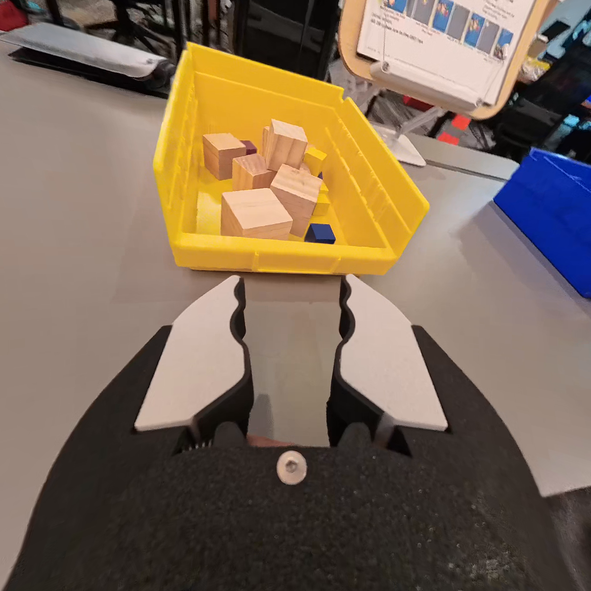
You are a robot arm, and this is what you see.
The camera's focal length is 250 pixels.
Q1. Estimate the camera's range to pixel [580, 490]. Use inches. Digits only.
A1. 8

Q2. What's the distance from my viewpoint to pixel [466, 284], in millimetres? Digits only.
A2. 336

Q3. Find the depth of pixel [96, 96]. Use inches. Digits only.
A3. 15

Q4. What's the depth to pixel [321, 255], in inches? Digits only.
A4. 9

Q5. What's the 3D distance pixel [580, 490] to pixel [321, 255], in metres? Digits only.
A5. 0.30

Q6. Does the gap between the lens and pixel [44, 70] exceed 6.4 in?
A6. Yes.

